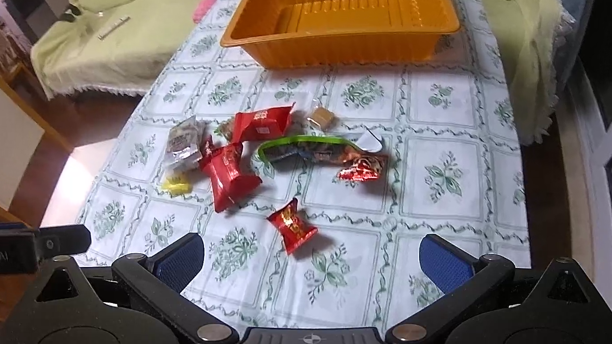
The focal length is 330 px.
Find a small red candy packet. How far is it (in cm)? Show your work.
Pixel: (292, 225)
Opposite edges: (280, 208), (304, 244)
Size in the image = sqrt((304 - 280)^2 + (244 - 208)^2) = 43 px
Actual size: about 3.8 cm
Distance = focal length * actual size / size in the image = 330 * 3.8 / 43 = 29.2 cm
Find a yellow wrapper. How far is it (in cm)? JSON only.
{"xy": [177, 185], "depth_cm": 33.5}
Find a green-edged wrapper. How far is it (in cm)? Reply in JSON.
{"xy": [308, 150], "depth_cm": 30.7}
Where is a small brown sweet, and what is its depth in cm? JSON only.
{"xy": [322, 119], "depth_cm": 34.2}
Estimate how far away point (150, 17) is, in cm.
146.4
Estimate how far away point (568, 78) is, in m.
1.04
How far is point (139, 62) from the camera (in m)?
1.37
